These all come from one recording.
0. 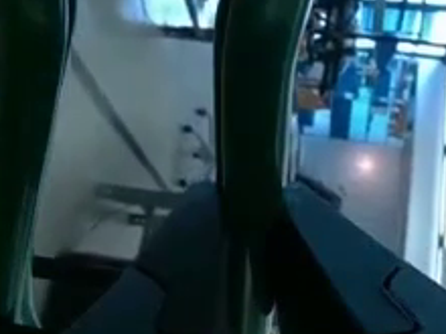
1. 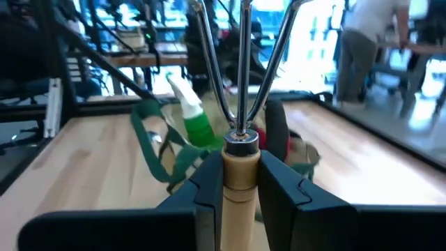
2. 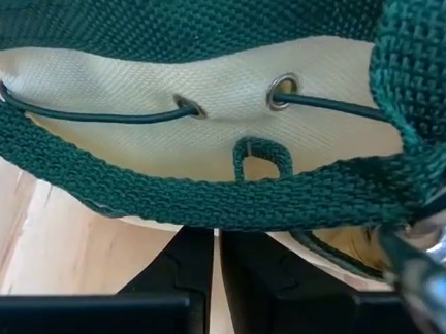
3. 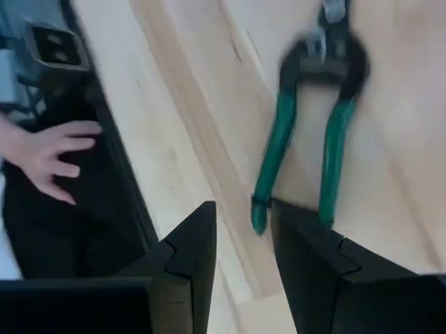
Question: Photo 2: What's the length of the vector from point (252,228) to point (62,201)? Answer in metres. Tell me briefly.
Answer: The distance is about 0.15m.

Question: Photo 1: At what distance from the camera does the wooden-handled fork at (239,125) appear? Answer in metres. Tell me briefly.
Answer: 0.10m.

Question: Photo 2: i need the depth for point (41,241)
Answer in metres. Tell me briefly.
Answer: 0.18m, roughly.

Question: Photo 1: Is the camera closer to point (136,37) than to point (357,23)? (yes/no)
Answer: yes

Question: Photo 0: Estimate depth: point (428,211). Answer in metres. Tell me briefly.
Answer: Looks like 4.26m.

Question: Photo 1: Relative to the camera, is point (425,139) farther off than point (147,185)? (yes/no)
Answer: yes

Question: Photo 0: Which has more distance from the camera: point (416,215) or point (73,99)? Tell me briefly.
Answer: Probably point (416,215).

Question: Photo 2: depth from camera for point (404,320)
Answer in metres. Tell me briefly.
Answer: I'd estimate 0.04m.

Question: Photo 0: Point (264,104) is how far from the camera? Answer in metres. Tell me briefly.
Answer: Somewhere near 0.09m.

